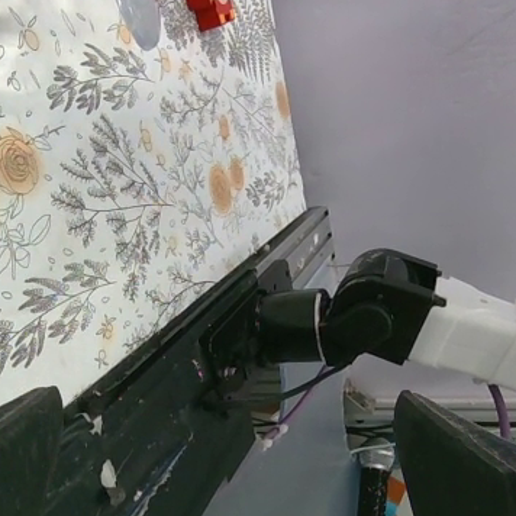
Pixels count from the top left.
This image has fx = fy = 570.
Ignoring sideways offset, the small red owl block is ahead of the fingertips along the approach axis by 38 centimeters.
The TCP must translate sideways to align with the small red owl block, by 2 centimeters to the left.
